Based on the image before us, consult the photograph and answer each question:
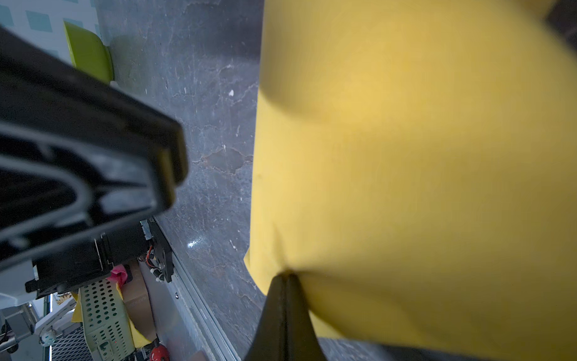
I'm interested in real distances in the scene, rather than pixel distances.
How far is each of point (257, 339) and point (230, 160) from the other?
0.325 ft

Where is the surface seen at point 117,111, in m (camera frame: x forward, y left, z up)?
(0.041, 0.034, 0.013)

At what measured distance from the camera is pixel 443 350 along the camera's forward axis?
6.8 centimetres

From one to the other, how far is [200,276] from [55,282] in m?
0.199

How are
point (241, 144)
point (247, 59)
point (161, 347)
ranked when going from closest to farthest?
point (247, 59), point (241, 144), point (161, 347)

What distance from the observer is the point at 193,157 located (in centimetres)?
18.5

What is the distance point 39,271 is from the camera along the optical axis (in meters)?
0.261

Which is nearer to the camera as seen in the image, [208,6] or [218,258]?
[208,6]

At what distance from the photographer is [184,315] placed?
13.29 inches

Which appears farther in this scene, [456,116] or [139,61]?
[139,61]

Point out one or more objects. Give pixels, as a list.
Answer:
- napkin (413, 186)

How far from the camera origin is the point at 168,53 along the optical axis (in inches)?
6.99

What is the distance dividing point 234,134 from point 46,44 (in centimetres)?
59.8

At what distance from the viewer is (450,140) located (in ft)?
0.168

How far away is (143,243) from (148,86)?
0.790 ft

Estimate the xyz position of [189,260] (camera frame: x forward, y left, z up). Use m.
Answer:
(0.260, 0.121, -0.091)

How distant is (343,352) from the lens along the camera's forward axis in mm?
102

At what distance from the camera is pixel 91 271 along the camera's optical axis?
297mm
